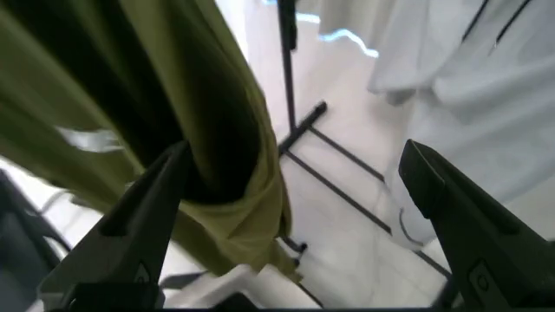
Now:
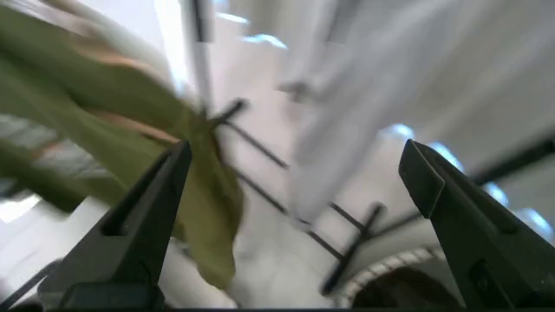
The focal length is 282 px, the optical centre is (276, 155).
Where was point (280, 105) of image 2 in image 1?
[366, 105]
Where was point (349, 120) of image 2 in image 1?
[532, 144]
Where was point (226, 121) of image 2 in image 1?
[310, 127]
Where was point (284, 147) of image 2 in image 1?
[373, 152]
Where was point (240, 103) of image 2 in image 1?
[324, 107]
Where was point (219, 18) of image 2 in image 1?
hidden
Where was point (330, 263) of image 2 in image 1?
[441, 283]
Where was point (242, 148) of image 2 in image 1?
[328, 154]
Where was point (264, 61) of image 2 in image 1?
[343, 59]
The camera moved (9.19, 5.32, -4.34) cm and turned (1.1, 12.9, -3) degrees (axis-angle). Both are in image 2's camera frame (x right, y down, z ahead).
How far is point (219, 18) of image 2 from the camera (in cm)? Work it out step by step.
Same point in image 1: hidden, so can't triangulate
Depth by eye ≈ 147.3 cm
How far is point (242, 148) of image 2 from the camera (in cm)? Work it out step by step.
Same point in image 1: (328, 154)
Lens distortion: small
Without the rotation = (328, 154) rotated by (-1.1, -12.9, 3) degrees = (264, 160)
Parallax in x = 264 − 242 = 22 px
Pixels from centre = 264 − 276 = -12 px
Depth = (focal length × move right − pixels from centre × move ahead) / parallax = (282 × 9.19 − (-12) × (-4.34)) / 22 = (2591.58 − 52.08) / 22 = 2539.5 / 22 = 115.4 cm
